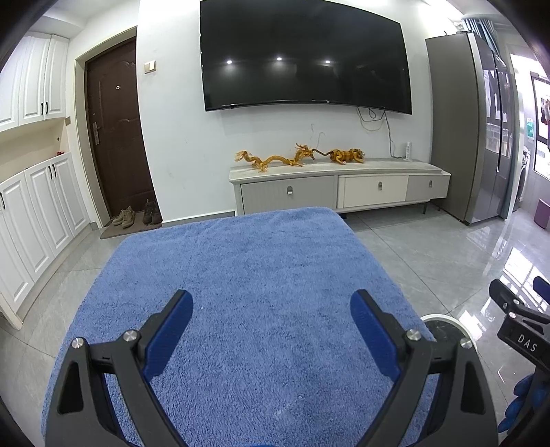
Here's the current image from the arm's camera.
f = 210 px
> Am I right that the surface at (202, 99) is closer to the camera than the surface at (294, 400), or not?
no
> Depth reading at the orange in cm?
can't see any orange
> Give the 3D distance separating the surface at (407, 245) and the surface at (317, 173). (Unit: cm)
74.5
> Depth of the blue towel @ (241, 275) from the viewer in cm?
35.3
